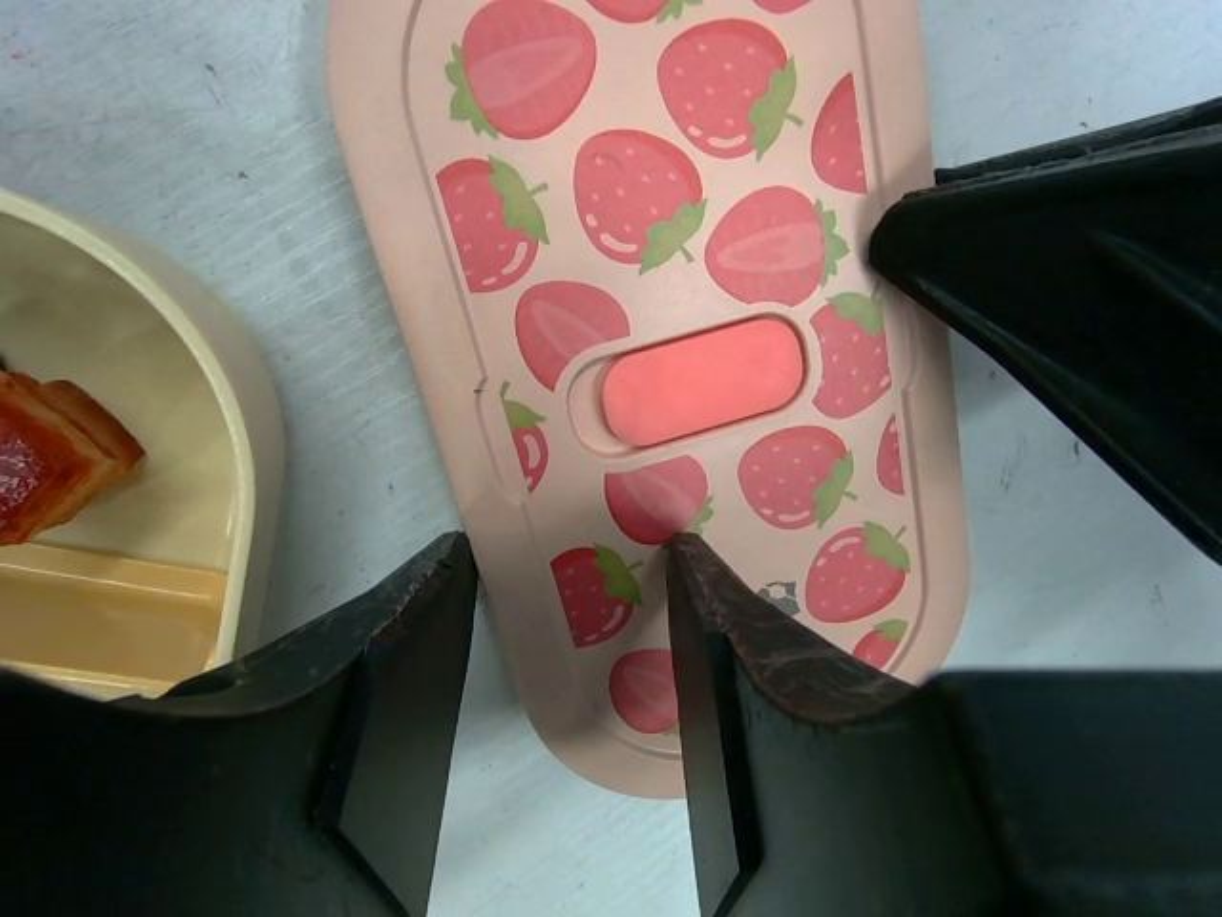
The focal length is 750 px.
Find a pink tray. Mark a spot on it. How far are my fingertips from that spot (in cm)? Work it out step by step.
Where the fingertips would meet: pixel (569, 550), depth ≈ 14.9 cm
Pink tray: pixel (600, 180), depth ≈ 13.5 cm
Ahead = object depth - fingertip depth = 13.5 - 14.9 = -1.4 cm
Right of the fingertips ≈ 0.6 cm
Down from the fingertips ≈ -6.8 cm
Distance = sqrt(ahead^2 + right^2 + down^2) = sqrt((-1.4)^2 + 0.6^2 + (-6.8)^2) = 7.0 cm
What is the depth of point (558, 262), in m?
0.136
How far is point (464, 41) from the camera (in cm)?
12.7
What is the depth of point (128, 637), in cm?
12.7
